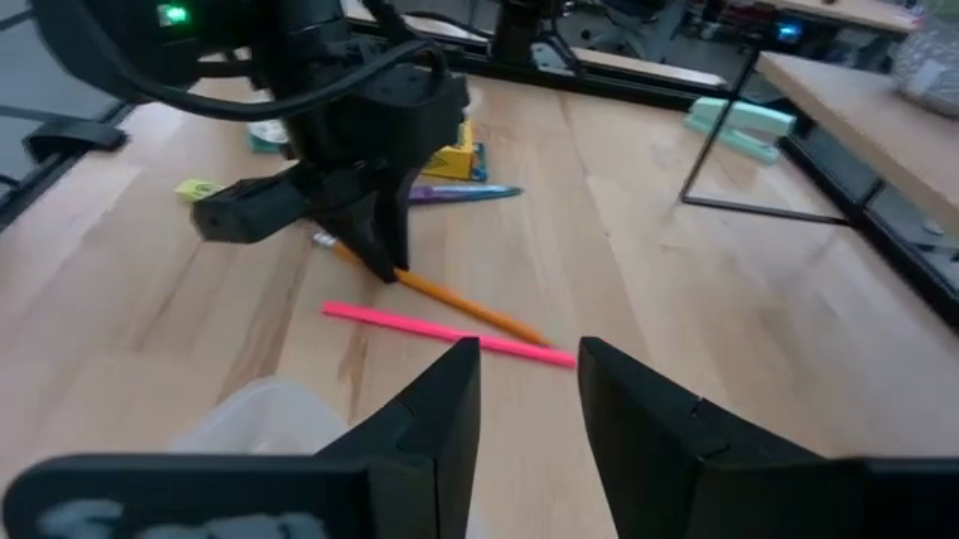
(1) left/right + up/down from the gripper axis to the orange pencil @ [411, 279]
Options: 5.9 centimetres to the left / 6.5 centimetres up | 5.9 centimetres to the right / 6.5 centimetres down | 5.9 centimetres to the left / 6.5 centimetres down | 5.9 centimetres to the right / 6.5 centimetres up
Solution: 5.9 centimetres to the left / 6.5 centimetres down
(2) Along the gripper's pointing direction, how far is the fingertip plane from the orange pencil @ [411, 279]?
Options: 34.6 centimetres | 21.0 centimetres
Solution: 21.0 centimetres
